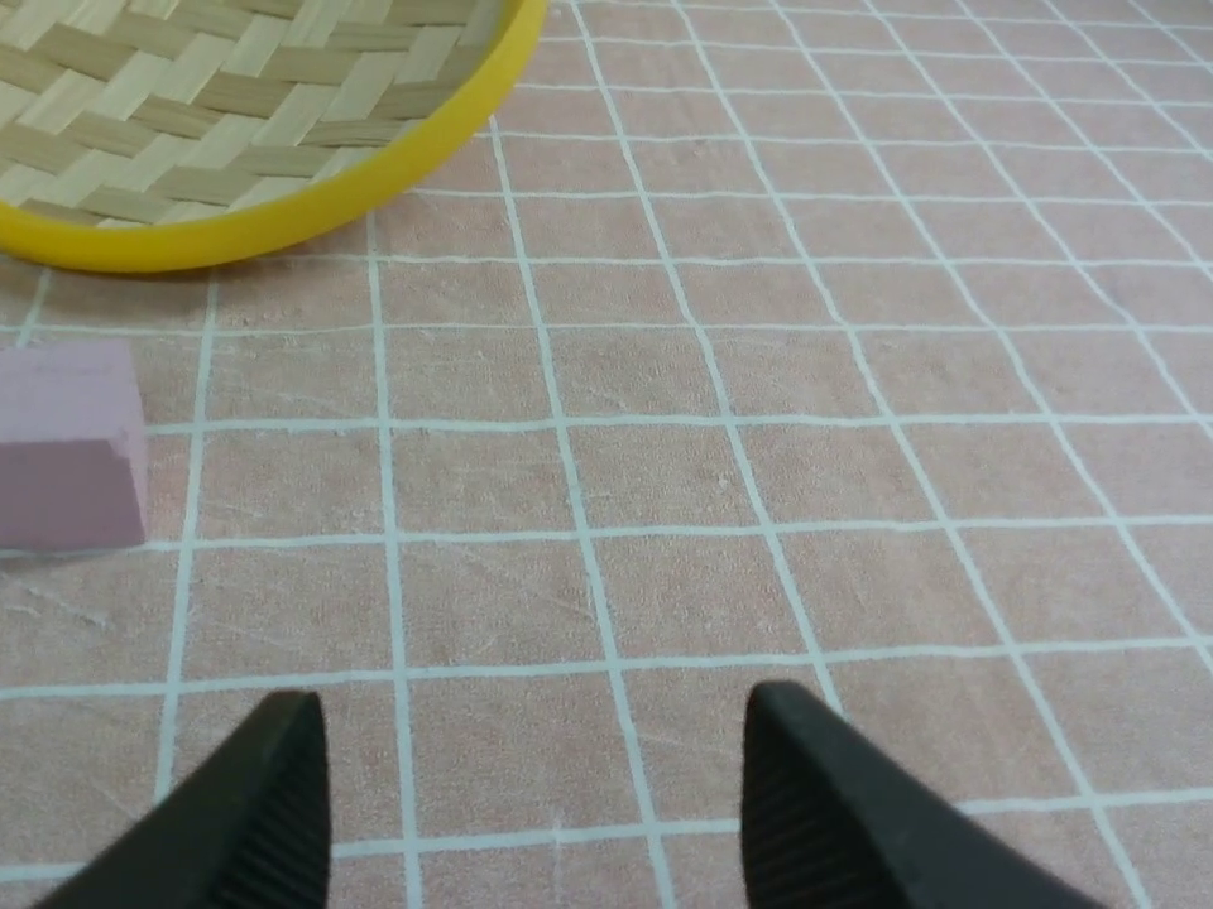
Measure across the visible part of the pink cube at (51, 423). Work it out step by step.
Real size: about 4.8 cm
Edges: (47, 344), (59, 551)
Apparent size = sqrt((59 - 47)^2 + (551 - 344)^2) = 207 px
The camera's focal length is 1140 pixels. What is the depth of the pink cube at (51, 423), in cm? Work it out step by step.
Depth = focal length * real size / apparent size = 1140 * 4.8 / 207 = 26.4 cm
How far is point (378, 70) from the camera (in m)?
0.372
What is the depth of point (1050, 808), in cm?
24.1
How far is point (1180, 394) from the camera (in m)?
0.344
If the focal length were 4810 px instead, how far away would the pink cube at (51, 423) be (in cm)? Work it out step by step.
Depth = focal length * real size / apparent size = 4810 * 4.8 / 207 = 111.5 cm
